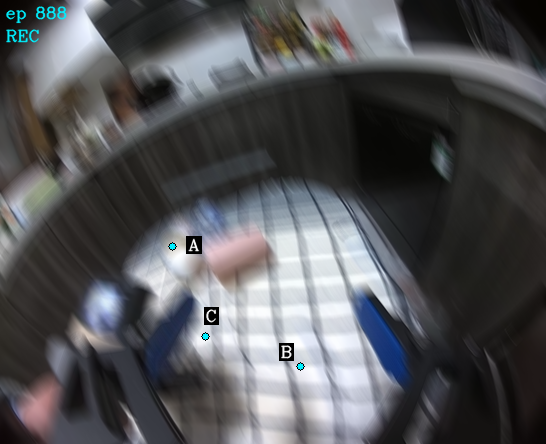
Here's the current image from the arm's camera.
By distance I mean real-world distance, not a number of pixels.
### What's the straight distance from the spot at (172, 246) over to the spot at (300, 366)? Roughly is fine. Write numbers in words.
Thirty-five centimetres.

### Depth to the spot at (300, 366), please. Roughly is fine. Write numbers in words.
Twenty-four centimetres.

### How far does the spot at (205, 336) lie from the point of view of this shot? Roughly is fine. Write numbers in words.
Thirty centimetres.

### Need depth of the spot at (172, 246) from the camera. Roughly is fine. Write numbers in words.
Forty-two centimetres.

